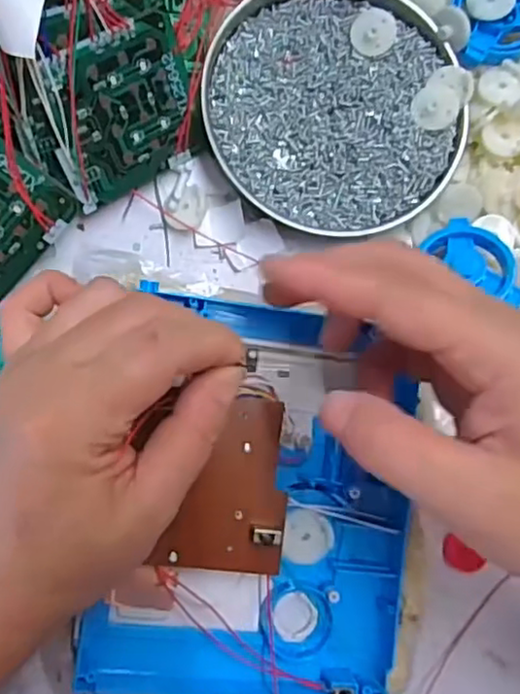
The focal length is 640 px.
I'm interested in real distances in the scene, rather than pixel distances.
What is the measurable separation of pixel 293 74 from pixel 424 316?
19.1cm

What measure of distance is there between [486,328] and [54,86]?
7.87 inches

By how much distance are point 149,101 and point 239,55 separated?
0.215 feet

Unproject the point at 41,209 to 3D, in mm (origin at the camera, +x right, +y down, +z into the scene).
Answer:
(-100, -63, 281)

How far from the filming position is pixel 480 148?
343mm

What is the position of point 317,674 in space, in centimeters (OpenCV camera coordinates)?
(2.4, 14.1, 29.4)

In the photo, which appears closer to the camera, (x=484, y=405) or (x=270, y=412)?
(x=484, y=405)

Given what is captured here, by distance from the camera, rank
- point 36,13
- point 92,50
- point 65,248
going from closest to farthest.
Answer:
point 36,13
point 92,50
point 65,248

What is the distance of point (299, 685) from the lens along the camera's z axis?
0.29m

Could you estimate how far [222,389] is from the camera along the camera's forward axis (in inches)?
8.87

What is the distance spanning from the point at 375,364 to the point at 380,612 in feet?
0.39

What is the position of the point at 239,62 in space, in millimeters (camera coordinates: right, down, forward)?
(-11, -150, 325)

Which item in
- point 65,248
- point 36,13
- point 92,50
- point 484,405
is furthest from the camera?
point 65,248

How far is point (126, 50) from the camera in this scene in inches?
10.78

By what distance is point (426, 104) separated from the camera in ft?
1.06

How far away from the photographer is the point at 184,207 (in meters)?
0.32

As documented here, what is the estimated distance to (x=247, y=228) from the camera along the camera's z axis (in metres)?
0.33

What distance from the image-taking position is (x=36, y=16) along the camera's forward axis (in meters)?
0.23

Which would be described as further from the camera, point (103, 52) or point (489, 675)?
point (489, 675)

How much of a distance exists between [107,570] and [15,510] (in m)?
0.04

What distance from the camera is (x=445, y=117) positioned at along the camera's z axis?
32.4cm

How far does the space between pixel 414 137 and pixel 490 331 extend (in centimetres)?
16.8

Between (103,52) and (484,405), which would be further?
(103,52)
